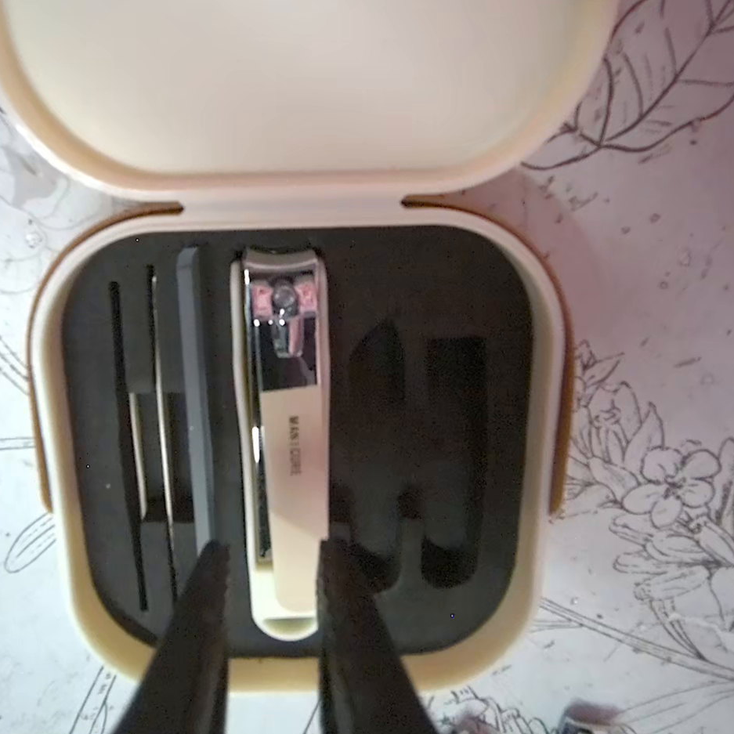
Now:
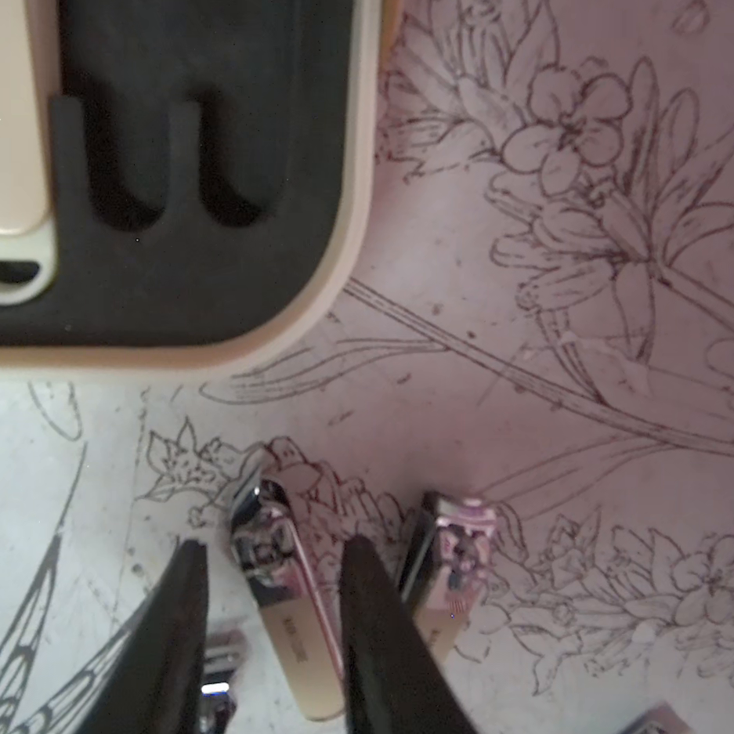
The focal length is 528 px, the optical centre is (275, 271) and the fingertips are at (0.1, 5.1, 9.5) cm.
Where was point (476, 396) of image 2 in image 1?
[603, 655]
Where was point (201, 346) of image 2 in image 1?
[418, 655]
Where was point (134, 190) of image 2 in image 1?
[366, 545]
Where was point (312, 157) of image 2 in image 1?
[494, 543]
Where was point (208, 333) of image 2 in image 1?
[423, 647]
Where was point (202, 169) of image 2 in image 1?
[422, 555]
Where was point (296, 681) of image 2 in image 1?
out of view
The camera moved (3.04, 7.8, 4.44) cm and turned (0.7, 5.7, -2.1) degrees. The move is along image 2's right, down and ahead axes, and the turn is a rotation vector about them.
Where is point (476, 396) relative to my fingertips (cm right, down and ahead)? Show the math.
Same point in image 1: (603, 655)
Lens distortion: small, but non-square pixels can throw off triangulation
Estimated depth ≈ 10.3 cm
Right of the camera = (x - centre x) * depth / focal length = (476 - 275) * 10.3 / 528 = 3.9 cm
Down from the camera = (y - centre y) * depth / focal length = (396 - 271) * 10.3 / 528 = 2.4 cm
Offset = (right, down, depth) - fingertips = (3.9, 2.4, 10.3) - (0.1, 5.1, 9.5) = (3.8, -2.7, 0.8) cm
Is that point where the fingertips would close? no
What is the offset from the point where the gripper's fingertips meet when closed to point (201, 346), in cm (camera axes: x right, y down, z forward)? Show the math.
Same point in image 1: (418, 655)
Lens distortion: small, but non-square pixels can throw off triangulation
Estimated depth ≈ 8.4 cm
Right of the camera = (x - centre x) * depth / focal length = (201 - 275) * 8.4 / 528 = -1.2 cm
Down from the camera = (y - centre y) * depth / focal length = (346 - 271) * 8.4 / 528 = 1.2 cm
Offset = (right, down, depth) - fingertips = (-1.2, 1.2, 8.4) - (0.1, 5.1, 9.5) = (-1.3, -3.9, -1.1) cm
Is that point where the fingertips would close? no
